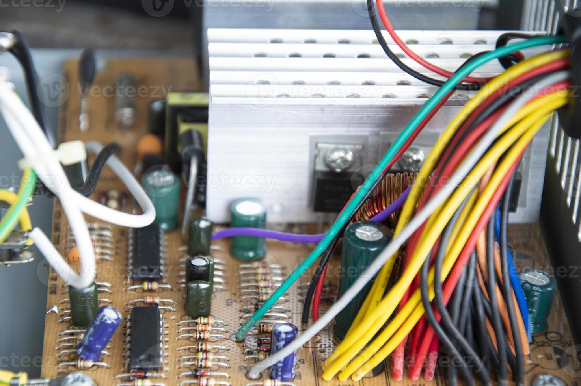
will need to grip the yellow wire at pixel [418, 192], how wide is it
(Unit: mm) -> 2
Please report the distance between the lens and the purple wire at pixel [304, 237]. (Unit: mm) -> 227
